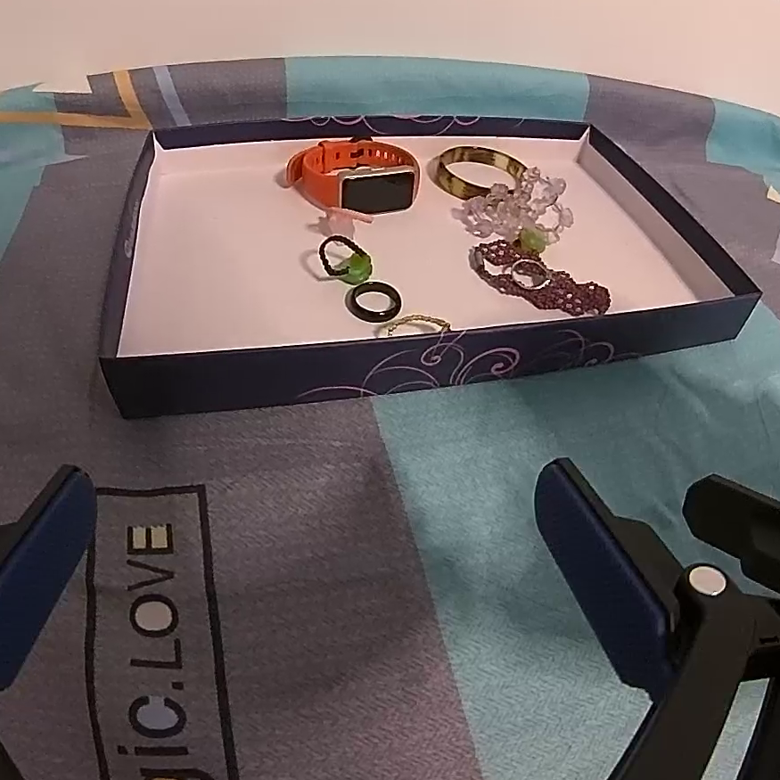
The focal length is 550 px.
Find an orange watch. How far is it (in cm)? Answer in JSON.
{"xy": [366, 177], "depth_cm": 27.2}
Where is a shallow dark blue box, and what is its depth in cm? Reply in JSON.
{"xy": [312, 370], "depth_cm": 18.4}
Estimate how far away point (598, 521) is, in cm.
8.3
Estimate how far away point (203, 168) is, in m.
0.318
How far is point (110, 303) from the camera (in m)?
0.191
